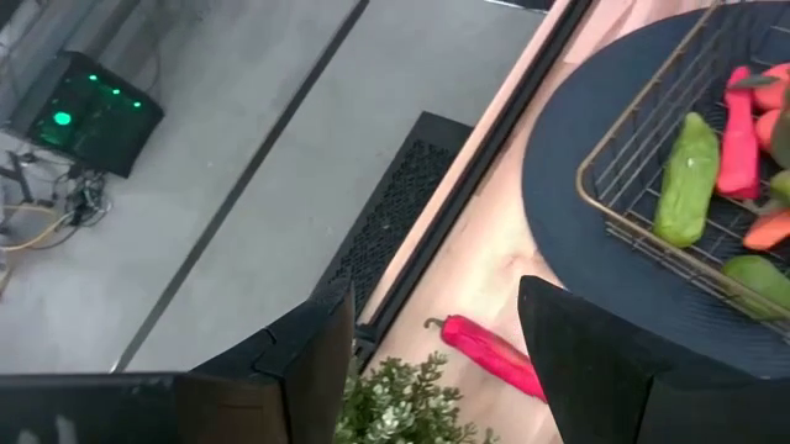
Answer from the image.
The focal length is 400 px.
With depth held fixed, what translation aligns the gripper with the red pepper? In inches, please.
Right by 3.2 inches and down by 7.5 inches.

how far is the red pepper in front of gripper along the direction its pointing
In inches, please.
8.7 inches.

